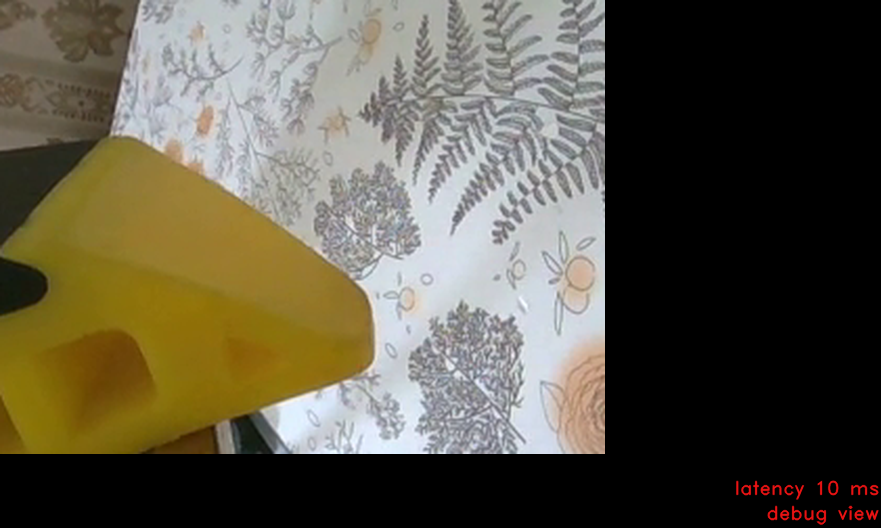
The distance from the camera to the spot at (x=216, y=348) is 80 mm.
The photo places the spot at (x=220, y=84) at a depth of 498 mm.
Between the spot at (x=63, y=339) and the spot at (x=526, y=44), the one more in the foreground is the spot at (x=63, y=339).
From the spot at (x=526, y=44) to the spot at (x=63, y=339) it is 252 mm.
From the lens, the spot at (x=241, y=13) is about 482 mm away.
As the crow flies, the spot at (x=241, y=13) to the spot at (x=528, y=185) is 250 mm.
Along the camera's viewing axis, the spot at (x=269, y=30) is 452 mm out.
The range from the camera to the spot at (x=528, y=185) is 288 mm.
